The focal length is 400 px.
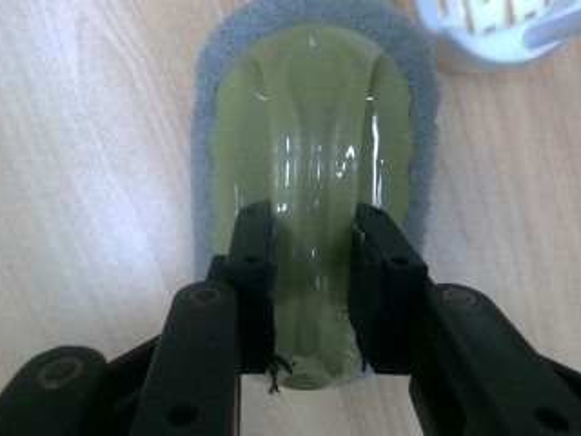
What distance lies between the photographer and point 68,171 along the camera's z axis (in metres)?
0.160

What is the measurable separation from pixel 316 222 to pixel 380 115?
1.19 inches

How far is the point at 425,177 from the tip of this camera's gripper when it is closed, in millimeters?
43

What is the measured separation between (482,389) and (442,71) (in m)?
0.155

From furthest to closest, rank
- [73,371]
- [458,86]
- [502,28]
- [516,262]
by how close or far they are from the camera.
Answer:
[516,262] → [458,86] → [502,28] → [73,371]

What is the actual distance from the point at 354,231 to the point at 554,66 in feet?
0.508

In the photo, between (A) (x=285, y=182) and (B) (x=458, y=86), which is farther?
(B) (x=458, y=86)

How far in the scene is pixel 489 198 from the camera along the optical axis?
190 millimetres

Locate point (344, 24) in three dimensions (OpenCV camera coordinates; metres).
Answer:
(0.013, -0.047, 0.096)

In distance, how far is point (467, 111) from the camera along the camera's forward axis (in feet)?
0.592

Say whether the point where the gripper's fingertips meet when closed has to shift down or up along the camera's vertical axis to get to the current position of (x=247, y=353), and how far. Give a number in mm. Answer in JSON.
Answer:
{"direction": "down", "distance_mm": 21}

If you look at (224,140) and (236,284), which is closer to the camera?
(236,284)

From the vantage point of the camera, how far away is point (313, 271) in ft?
0.307

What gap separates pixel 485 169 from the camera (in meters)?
0.187

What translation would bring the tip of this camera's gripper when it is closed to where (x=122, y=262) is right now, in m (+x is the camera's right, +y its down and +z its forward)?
(-0.077, 0.013, 0.057)

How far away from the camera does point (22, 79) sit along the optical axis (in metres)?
0.151

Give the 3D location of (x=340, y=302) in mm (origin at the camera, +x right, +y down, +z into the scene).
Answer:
(12, 20, 96)

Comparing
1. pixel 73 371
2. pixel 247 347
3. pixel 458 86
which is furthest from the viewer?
pixel 458 86

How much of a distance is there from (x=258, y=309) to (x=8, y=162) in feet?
0.466

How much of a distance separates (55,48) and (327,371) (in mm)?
156

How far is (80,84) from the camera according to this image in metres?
0.155

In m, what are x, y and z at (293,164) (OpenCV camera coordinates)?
(0.001, -0.012, 0.089)

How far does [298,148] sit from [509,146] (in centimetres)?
14.0

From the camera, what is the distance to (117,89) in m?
0.157

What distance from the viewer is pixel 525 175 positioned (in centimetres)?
19.0

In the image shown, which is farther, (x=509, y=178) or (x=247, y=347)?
(x=509, y=178)

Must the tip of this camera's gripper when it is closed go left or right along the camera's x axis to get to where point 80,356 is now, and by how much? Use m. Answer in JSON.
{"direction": "left", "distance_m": 0.035}
